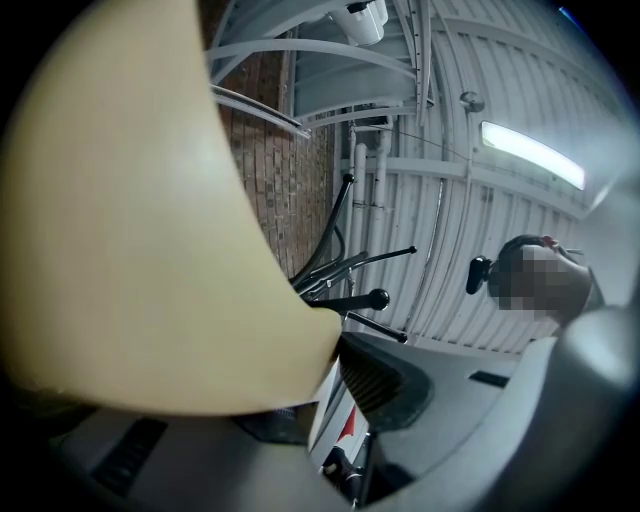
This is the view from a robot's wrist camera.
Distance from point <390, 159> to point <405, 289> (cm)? 142.9 centimetres.
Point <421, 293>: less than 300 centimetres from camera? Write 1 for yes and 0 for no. 1
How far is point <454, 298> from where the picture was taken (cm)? 138.4 centimetres.
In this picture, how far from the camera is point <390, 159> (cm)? 115.9 centimetres.
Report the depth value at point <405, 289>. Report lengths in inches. 65.5 inches.
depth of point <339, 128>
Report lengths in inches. 47.0 inches.
